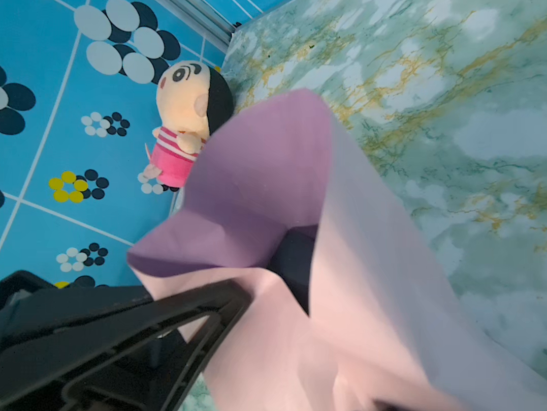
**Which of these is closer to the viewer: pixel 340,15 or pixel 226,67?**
pixel 340,15

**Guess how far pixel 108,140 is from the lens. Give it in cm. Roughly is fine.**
69

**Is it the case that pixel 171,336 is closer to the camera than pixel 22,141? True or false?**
true

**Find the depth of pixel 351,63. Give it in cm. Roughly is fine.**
38

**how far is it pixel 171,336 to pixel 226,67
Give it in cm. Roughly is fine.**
59

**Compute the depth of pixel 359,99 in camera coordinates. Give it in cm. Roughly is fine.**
35

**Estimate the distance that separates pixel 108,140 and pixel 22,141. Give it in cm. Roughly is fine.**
11

